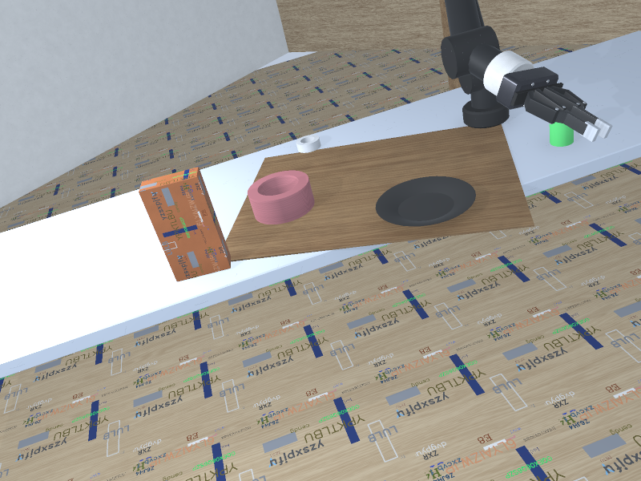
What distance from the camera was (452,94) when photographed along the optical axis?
1.41 m

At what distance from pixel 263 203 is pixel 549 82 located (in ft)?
1.64

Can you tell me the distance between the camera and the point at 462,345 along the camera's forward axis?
6.283ft

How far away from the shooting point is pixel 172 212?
906 mm

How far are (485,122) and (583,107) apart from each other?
12.66 inches

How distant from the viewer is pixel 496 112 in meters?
1.19

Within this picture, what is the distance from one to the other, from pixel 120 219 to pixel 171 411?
94.1cm

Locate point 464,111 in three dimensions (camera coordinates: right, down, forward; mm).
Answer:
(293, -262, 1220)

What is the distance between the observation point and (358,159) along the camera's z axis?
121.6 centimetres

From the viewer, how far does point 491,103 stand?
3.920 ft

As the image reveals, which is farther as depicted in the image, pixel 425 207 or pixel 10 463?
pixel 10 463

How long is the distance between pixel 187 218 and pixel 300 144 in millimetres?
452

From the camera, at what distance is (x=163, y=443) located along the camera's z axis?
1.84 metres

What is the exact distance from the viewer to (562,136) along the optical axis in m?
1.06

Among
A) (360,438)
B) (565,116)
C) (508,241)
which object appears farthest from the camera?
(508,241)

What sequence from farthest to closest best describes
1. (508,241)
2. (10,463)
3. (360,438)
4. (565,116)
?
(508,241), (10,463), (360,438), (565,116)

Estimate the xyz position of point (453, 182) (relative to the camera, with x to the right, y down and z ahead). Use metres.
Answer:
(0.226, -0.098, 1.016)

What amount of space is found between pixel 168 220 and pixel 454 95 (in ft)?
2.61

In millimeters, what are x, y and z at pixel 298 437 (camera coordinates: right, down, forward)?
(-64, 573, 1747)

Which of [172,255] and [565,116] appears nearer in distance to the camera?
[565,116]

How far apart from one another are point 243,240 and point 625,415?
116.5cm

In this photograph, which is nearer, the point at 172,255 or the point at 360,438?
the point at 172,255

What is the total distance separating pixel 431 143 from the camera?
47.37 inches
